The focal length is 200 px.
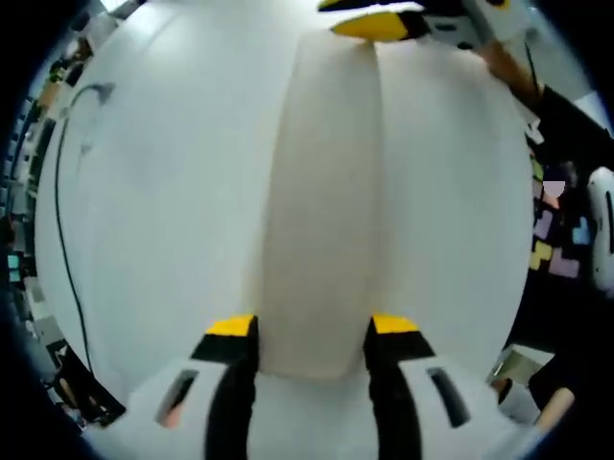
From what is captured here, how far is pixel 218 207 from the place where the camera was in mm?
121

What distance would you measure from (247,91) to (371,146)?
0.107 metres

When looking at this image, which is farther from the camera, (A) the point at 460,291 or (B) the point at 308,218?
(A) the point at 460,291

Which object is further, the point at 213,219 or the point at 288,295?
the point at 213,219

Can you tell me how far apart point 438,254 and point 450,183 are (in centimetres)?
5.4

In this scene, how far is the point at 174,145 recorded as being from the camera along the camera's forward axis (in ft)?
0.399

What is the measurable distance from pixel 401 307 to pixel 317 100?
0.137 m

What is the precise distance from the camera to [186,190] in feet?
0.396

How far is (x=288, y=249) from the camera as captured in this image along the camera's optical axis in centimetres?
8.8

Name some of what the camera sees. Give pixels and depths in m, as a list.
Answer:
- cutlery case (321, 211): 0.089 m

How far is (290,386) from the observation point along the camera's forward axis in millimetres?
117

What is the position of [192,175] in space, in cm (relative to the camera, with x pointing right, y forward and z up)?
(-8.6, 12.1, 3.6)

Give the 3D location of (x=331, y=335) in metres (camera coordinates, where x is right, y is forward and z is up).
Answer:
(0.009, 0.087, -0.053)

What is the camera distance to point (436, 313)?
4.74 inches

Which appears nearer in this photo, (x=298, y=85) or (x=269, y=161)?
(x=298, y=85)

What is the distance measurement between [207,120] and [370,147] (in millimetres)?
121

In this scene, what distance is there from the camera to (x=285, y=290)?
8.8cm

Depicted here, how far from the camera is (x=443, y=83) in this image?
127 mm
